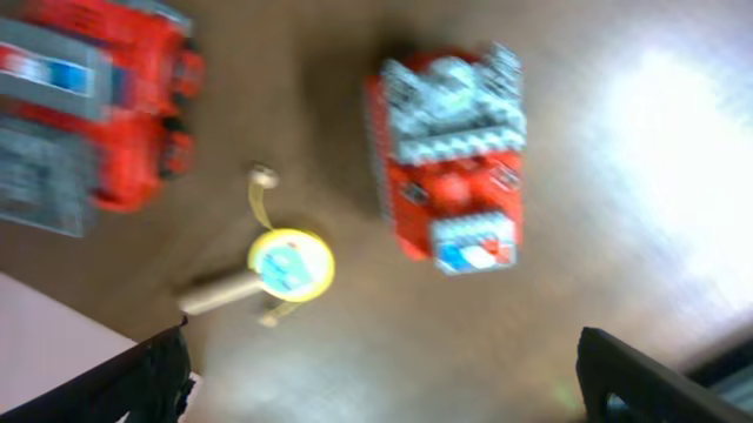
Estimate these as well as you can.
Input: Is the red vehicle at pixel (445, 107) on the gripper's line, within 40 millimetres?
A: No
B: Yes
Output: A: No
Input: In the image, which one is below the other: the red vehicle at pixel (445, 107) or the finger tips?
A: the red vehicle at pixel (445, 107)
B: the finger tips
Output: B: the finger tips
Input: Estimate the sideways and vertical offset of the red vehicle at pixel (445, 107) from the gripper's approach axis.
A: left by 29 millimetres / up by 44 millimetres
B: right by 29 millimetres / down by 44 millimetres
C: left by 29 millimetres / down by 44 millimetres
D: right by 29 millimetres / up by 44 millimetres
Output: D: right by 29 millimetres / up by 44 millimetres
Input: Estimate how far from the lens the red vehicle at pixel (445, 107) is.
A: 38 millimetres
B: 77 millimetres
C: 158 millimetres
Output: C: 158 millimetres
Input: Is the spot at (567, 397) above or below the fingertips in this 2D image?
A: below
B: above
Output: A: below
